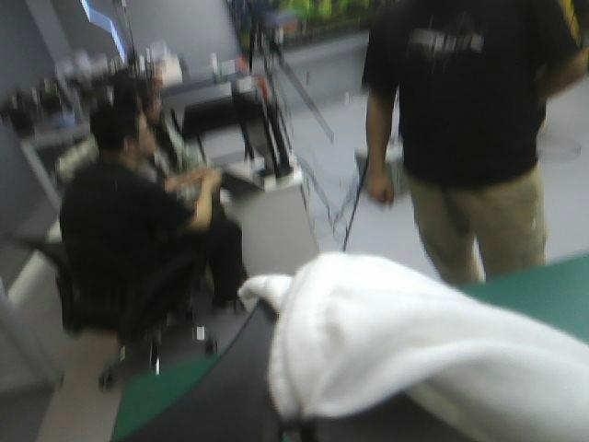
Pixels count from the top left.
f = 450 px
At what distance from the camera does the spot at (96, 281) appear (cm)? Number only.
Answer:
165.8
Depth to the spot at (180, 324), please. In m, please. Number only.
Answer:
2.318
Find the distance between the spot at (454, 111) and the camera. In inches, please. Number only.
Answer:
44.0
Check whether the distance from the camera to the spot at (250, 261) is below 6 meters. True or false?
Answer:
true
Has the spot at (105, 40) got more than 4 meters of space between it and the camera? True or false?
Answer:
true
